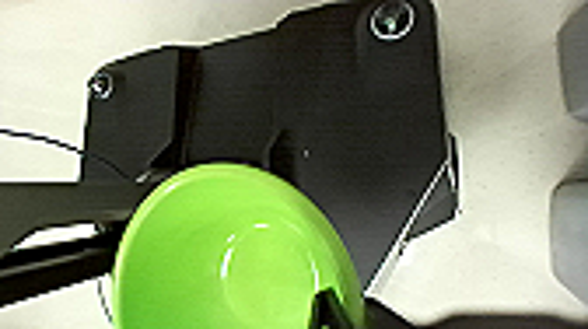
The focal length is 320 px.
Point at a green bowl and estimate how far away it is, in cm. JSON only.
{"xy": [232, 250], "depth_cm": 17.5}
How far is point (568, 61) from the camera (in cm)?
55.4
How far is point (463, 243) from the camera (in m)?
0.62
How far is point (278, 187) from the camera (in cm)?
15.2
